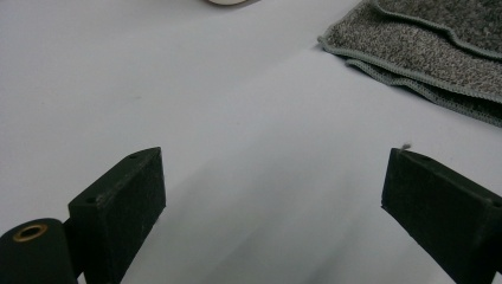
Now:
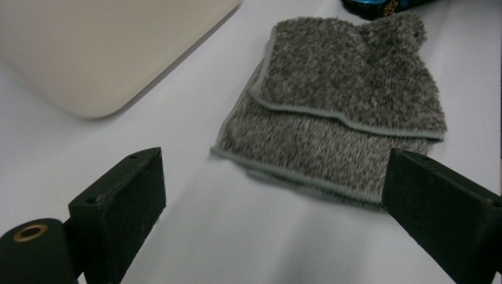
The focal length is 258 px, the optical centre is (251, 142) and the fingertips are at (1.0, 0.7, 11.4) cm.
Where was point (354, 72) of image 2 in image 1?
[469, 7]
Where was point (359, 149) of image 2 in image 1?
[462, 62]
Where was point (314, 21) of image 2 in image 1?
out of view
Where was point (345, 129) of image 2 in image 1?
[451, 45]
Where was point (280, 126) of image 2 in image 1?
[387, 30]
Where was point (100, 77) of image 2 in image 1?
out of view
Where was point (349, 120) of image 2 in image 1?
[458, 37]
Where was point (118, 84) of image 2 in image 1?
out of view
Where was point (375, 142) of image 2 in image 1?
[480, 63]
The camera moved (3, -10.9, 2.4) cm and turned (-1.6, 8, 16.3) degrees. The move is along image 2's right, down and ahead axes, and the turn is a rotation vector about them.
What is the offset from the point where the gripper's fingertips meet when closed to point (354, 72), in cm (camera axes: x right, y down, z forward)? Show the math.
Same point in image 1: (469, 7)
Lens distortion: small
Without the rotation = (469, 7) rotated by (1.6, -8, -16.3) degrees = (375, -37)
Shift in y = -37 - 72 = -109 px
Pixels from centre = -37 - 142 = -179 px
Depth = (focal length * move down - pixels from centre * move ahead) / shift = (258 * (-10.9) - (-179) * 2.4) / (-109) = (-2812.2 - (-429.6)) / (-109) = -2382.6 / (-109) = 21.9 cm
Right of the camera = (x - centre x) * depth / focal length = (354 - 251) * 21.9 / 258 = 8.7 cm
Down from the camera = (y - centre y) * depth / focal length = (72 - 142) * 21.9 / 258 = -5.9 cm
From the fingertips = (right, down, depth) - fingertips = (8.7, -5.9, 21.9) - (1.0, 0.7, 11.4) = (7.7, -6.6, 10.5) cm
Would closing now pinch that exact spot? no
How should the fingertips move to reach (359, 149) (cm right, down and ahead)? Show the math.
Same point in image 1: (462, 62)
Lens distortion: small
Without the rotation = (462, 62) rotated by (1.6, -8, -16.3) degrees = (382, 15)
Shift in y = 15 - 149 = -134 px
Pixels from centre = 15 - 142 = -127 px
Depth = (focal length * move down - pixels from centre * move ahead) / shift = (258 * (-10.9) - (-127) * 2.4) / (-134) = (-2812.2 - (-304.8)) / (-134) = -2507.4 / (-134) = 18.7 cm
Right of the camera = (x - centre x) * depth / focal length = (359 - 251) * 18.7 / 258 = 7.8 cm
Down from the camera = (y - centre y) * depth / focal length = (149 - 142) * 18.7 / 258 = 0.5 cm
From the fingertips = (right, down, depth) - fingertips = (7.8, 0.5, 18.7) - (1.0, 0.7, 11.4) = (6.8, -0.2, 7.3) cm
Would closing now pinch that exact spot? no
